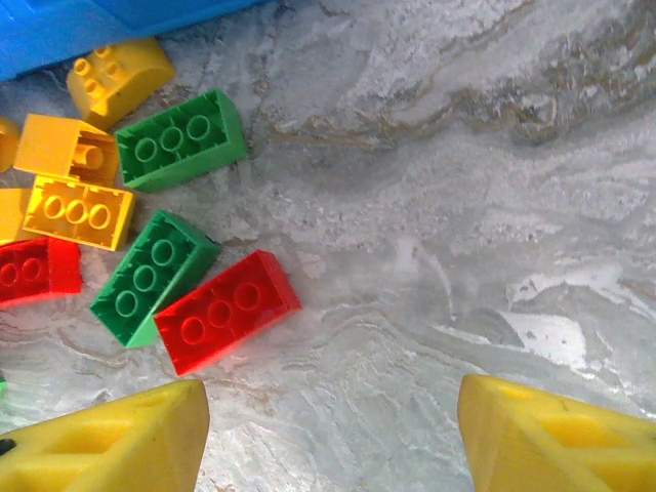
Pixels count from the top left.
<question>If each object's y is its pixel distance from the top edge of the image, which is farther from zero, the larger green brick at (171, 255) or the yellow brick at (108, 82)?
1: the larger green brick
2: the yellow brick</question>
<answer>1</answer>
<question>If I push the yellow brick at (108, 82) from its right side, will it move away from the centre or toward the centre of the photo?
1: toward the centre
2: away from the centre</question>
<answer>2</answer>
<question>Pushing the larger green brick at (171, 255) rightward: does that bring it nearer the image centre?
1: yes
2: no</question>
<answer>1</answer>
